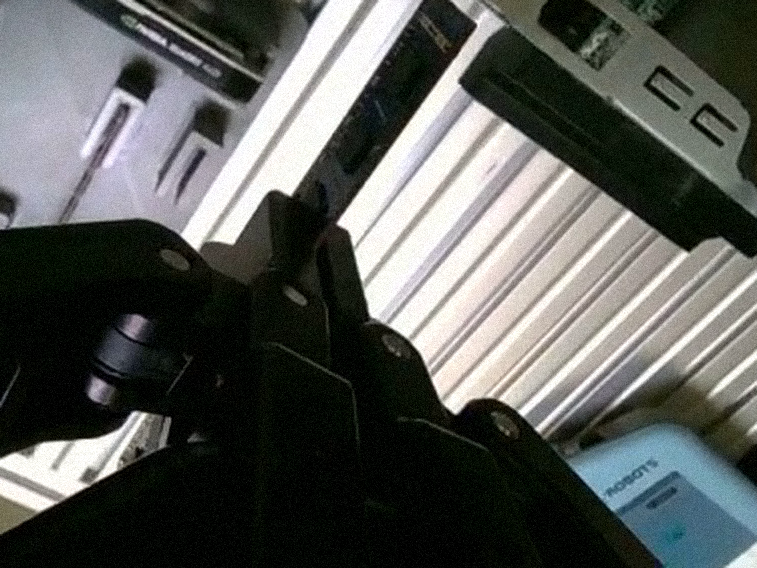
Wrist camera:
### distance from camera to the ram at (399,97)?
0.142 meters.

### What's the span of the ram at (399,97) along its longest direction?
0.040 meters.

